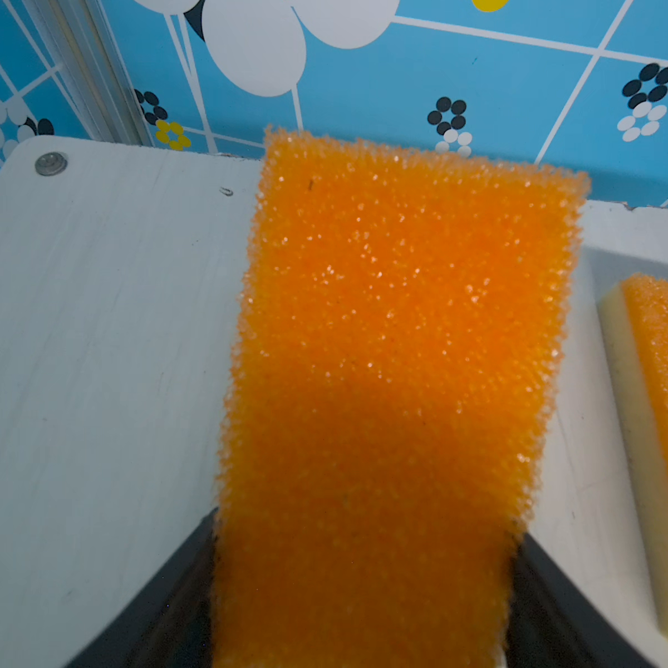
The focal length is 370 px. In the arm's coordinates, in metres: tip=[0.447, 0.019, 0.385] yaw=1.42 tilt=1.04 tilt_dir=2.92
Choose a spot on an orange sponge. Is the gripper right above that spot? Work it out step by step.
Orange sponge: pixel (401, 323)
Spot straight below the gripper: (343, 533)
Gap right in the image ≈ 0.003 m
Gap up in the image ≈ 0.028 m
Image right, in the arm's axes = (cos(yaw), sin(yaw)) = (cos(1.42), sin(1.42)) = (0.150, 0.989)
Image up, in the arm's axes = (-sin(yaw), cos(yaw)) = (-0.989, 0.150)
Move = gap right × image right + gap up × image up = 0.003 × (0.150, 0.989) + 0.028 × (-0.989, 0.150) = (-0.027, 0.007) m
Goal = tip + move = (0.447, 0.019) + (-0.027, 0.007) = (0.420, 0.026) m
Length of the move = √((-0.027)² + 0.007²) = 0.028 m
Lined up (within 0.02 m)? 0.028 ≥ 0.02, so no
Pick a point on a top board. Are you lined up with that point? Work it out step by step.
Top board: pixel (30, 347)
Spot straight below the gripper: (343, 533)
Gap right in the image ≈ -0.110 m
Gap up in the image ≈ 0.052 m
Image right, in the arm's axes = (cos(yaw), sin(yaw)) = (cos(1.42), sin(1.42)) = (0.150, 0.989)
Image up, in the arm's axes = (-sin(yaw), cos(yaw)) = (-0.989, 0.150)
Move = gap right × image right + gap up × image up = -0.110 × (0.150, 0.989) + 0.052 × (-0.989, 0.150) = (-0.068, -0.101) m
Goal = tip + move = (0.447, 0.019) + (-0.068, -0.101) = (0.379, -0.082) m
Length of the move = √((-0.068)² + (-0.101)²) = 0.122 m
Lined up (within 0.02 m)? 0.122 ≥ 0.02, so no
